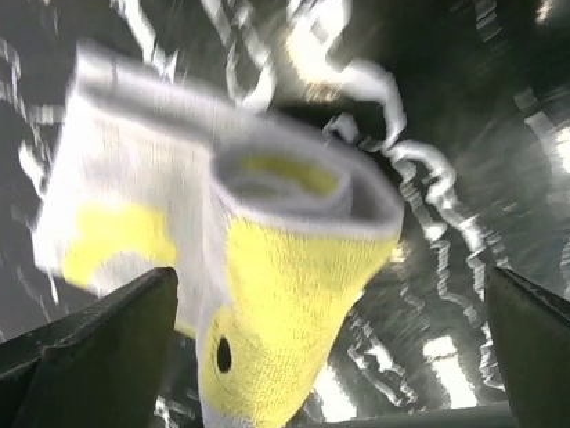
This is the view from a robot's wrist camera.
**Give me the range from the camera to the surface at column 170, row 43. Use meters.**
0.228 meters or so.

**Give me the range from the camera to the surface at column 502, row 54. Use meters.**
0.185 meters or so.

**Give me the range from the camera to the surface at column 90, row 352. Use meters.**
0.101 meters or so.

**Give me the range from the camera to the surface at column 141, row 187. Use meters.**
0.263 meters or so.

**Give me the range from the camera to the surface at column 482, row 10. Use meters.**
0.180 meters or so.

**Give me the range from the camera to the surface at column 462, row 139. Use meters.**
0.204 meters or so.

